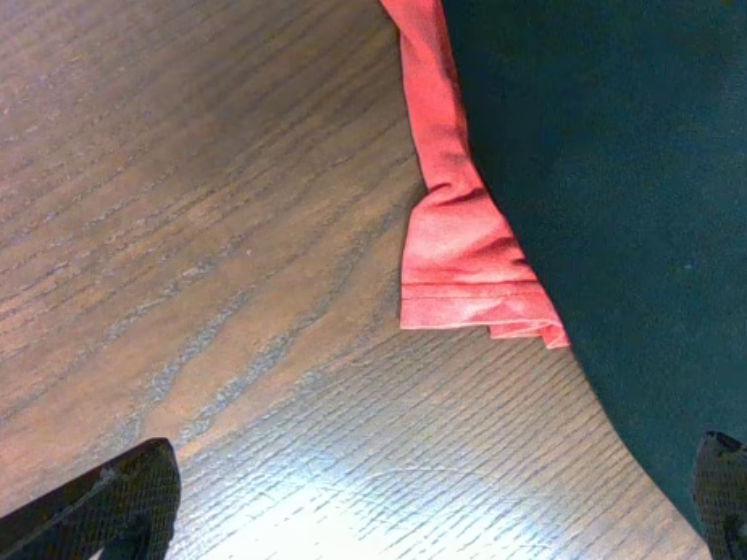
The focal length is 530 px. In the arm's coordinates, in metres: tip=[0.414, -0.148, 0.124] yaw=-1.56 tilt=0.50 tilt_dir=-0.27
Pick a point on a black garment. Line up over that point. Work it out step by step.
Black garment: at (713, 134)
Where the gripper would land: (385, 384)
Error right in the image ≈ 0.148 m
Error up in the image ≈ 0.113 m
Image right, in the arm's axes = (cos(yaw), sin(yaw)) = (cos(-1.56), sin(-1.56)) = (0.011, -1.000)
Image up, in the arm's axes = (-sin(yaw), cos(yaw)) = (1.000, 0.011)
Move = error right × image right + error up × image up = 0.148 × (0.011, -1.000) + 0.113 × (1.000, 0.011) = (0.115, -0.147) m
Target = tip + move = (0.414, -0.148) + (0.115, -0.147) = (0.529, -0.295) m
Length of the move = √(0.115² + (-0.147)²) = 0.187 m
Lined up before the move (within 0.02 m)? 0.187 ≥ 0.02, so no
